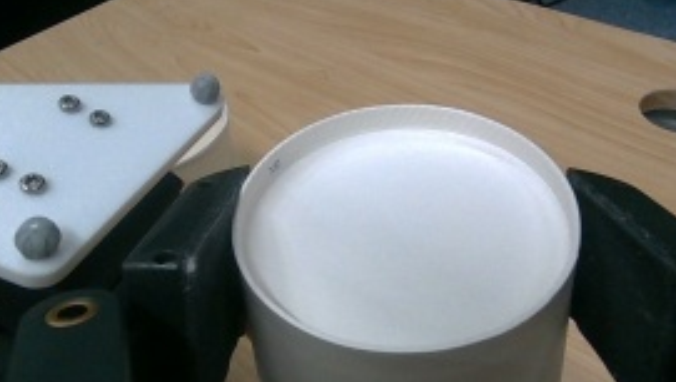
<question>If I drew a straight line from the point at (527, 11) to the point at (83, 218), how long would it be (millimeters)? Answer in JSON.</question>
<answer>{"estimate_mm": 469}</answer>
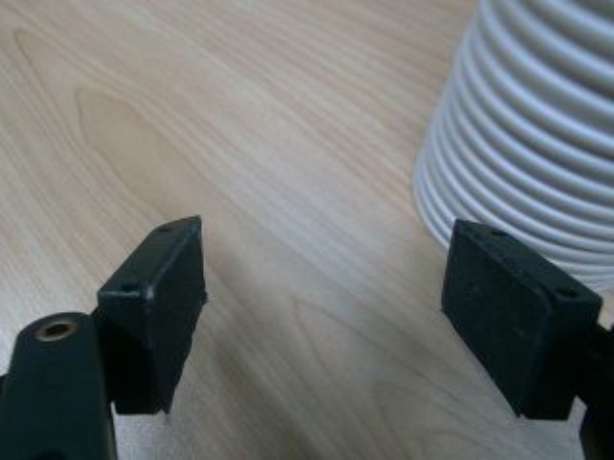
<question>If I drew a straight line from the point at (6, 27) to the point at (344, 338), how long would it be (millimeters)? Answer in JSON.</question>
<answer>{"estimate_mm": 212}</answer>
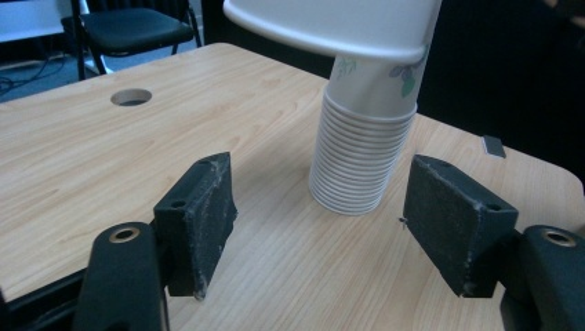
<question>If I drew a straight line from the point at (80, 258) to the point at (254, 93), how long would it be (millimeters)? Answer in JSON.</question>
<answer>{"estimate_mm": 298}</answer>
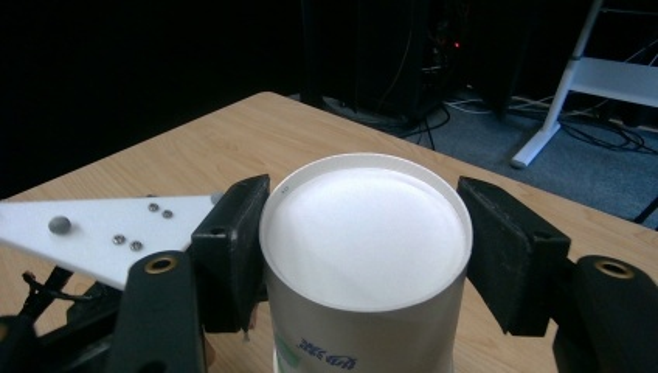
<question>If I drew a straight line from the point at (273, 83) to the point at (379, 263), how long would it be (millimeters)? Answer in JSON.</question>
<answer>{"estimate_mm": 1569}</answer>
